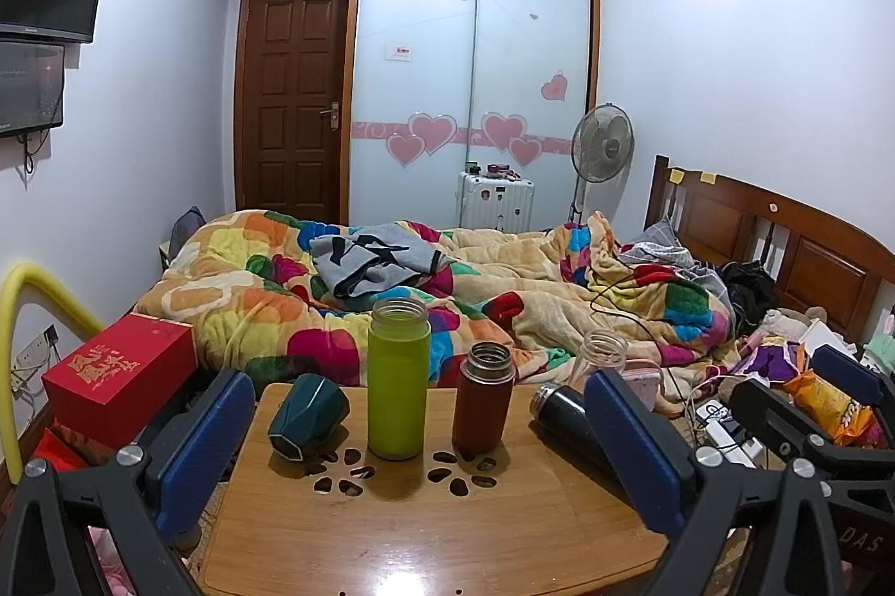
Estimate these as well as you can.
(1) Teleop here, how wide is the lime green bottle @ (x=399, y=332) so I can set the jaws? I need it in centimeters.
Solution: 5.9 centimeters
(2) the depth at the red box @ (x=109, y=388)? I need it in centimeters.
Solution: 41.0 centimeters
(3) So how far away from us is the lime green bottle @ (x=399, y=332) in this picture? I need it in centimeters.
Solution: 36.0 centimeters
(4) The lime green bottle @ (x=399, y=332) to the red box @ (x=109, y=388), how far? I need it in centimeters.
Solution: 43.6 centimeters
